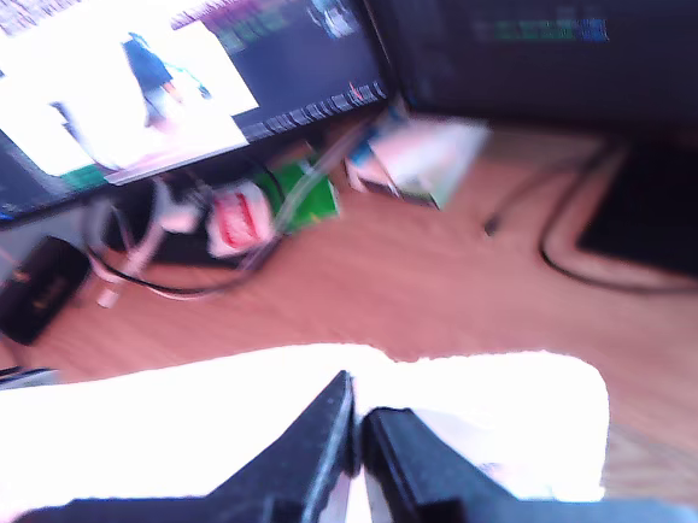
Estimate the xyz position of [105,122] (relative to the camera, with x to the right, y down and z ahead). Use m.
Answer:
(-0.276, -0.158, 0.625)

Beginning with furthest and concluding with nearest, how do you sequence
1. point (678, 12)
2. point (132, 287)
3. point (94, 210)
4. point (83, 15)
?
point (94, 210) > point (132, 287) > point (83, 15) > point (678, 12)

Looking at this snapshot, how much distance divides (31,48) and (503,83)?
46.3 centimetres

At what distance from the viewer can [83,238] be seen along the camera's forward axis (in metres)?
0.931

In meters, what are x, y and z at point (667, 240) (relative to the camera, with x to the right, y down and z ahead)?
(0.274, -0.018, 0.473)

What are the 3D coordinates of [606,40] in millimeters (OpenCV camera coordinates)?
(179, -154, 384)

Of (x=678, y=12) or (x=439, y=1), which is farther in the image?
(x=439, y=1)

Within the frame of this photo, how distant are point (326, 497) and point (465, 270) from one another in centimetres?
48.7

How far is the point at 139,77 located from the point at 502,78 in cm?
36.5

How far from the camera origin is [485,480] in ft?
0.268

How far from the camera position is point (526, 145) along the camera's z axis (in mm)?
629

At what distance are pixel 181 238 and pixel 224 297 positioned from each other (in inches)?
5.84

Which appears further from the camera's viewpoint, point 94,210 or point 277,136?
point 94,210

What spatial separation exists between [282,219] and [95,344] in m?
0.321

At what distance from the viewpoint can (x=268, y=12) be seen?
0.506m

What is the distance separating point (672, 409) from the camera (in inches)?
15.72

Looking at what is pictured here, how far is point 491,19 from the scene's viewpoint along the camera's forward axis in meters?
0.430

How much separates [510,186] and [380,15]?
0.753ft

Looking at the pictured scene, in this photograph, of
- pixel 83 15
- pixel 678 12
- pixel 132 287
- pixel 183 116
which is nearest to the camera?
pixel 678 12

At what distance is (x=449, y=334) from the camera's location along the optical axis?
521 mm

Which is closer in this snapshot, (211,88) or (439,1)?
(439,1)

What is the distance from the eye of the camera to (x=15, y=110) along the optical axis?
62.3 centimetres

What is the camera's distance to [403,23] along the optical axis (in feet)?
1.590
